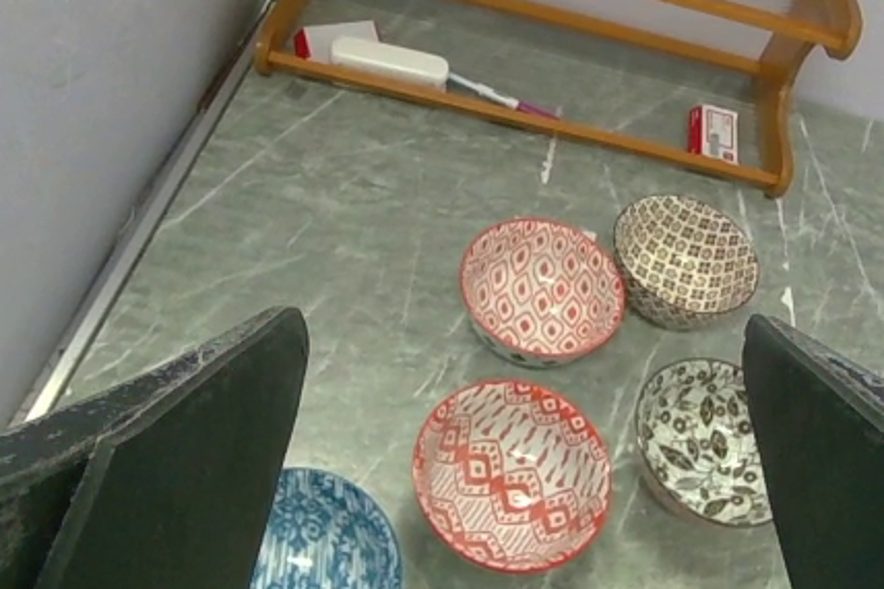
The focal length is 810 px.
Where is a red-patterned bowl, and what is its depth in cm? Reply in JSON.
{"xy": [511, 463], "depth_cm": 52.4}
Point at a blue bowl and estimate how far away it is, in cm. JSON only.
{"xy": [327, 583], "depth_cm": 45.3}
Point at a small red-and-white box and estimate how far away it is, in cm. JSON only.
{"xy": [711, 127], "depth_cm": 77.2}
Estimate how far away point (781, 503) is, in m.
0.122
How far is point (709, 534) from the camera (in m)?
0.537
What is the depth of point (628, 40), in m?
0.853
